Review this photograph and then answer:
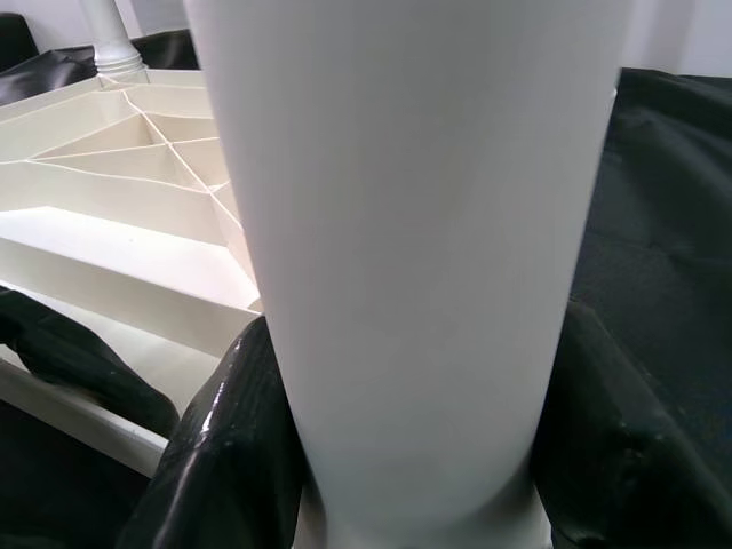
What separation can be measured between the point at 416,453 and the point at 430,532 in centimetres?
1.6

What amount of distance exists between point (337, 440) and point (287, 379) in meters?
0.01

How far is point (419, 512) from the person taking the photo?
0.203 ft

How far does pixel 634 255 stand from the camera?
0.862 ft

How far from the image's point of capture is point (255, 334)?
6.8 cm

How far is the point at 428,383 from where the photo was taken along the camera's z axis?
53mm

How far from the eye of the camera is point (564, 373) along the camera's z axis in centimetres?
6.0

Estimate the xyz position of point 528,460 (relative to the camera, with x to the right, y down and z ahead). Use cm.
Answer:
(2.3, 2.7, 6.4)

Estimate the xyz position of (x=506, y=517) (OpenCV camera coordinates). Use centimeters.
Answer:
(2.0, 3.6, 6.5)

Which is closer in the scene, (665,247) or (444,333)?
(444,333)

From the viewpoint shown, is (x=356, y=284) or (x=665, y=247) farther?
(x=665, y=247)

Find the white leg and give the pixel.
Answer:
(412,251)

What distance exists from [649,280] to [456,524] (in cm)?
22.8

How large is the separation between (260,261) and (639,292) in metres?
0.24

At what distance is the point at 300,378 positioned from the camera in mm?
57

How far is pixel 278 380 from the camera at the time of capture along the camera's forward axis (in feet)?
0.20

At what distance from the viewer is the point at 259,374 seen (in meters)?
0.06
